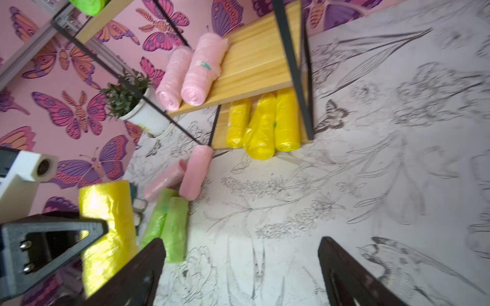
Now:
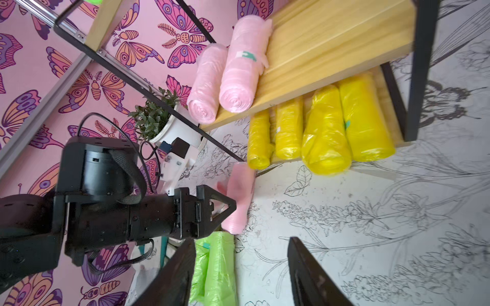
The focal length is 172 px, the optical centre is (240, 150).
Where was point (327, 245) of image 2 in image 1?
[252, 206]
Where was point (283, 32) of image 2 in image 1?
[235, 49]
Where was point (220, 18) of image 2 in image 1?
[196, 16]
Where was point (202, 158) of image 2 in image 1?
[169, 139]
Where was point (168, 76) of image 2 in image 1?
[143, 57]
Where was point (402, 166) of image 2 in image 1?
[305, 156]
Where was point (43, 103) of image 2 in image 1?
[6, 65]
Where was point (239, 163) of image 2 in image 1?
[198, 146]
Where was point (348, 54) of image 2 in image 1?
[264, 79]
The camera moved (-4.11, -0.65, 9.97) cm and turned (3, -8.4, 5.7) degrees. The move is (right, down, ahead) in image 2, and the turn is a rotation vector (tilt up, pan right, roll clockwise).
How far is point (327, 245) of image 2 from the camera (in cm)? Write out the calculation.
In image 1: (252, 206)
Lens distortion: small, but non-square pixels can throw off triangulation
Depth ≈ 26.6 cm
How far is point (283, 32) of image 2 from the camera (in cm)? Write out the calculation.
In image 1: (235, 49)
Lens distortion: small, but non-square pixels can throw off triangulation
Depth ≈ 26.4 cm
